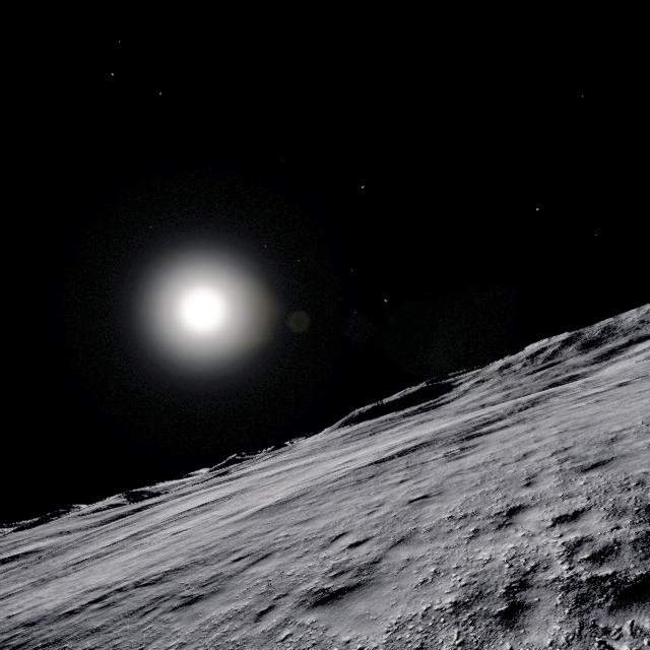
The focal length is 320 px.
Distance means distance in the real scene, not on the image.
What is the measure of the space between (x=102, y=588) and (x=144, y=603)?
533 cm

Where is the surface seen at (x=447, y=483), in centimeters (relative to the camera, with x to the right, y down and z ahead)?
(345, 448, 916)

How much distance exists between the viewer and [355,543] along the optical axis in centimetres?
718

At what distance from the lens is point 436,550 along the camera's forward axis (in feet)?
18.3

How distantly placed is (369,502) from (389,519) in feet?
7.88

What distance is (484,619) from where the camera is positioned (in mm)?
3674

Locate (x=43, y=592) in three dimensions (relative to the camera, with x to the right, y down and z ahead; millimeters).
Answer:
(-13265, 12596, 15297)

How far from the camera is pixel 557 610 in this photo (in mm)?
3418

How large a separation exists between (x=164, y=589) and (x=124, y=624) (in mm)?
1452

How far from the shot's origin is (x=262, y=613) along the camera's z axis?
5.61 m

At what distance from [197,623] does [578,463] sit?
27.8 ft

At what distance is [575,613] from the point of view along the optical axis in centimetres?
330

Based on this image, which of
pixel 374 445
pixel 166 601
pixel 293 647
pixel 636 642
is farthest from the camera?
pixel 374 445

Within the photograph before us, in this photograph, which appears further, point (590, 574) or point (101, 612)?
point (101, 612)

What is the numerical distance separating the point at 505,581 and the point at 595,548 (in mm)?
1225

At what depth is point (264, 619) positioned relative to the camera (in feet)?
17.8

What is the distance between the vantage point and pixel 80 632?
26.3 ft

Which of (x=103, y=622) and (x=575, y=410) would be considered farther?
(x=575, y=410)

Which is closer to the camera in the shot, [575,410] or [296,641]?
[296,641]

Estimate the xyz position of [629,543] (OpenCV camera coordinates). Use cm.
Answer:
(376, 271, 402)

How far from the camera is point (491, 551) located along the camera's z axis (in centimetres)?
494

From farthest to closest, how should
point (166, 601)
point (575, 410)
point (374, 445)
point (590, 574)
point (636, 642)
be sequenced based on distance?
1. point (374, 445)
2. point (575, 410)
3. point (166, 601)
4. point (590, 574)
5. point (636, 642)

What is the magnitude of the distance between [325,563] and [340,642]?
270 cm
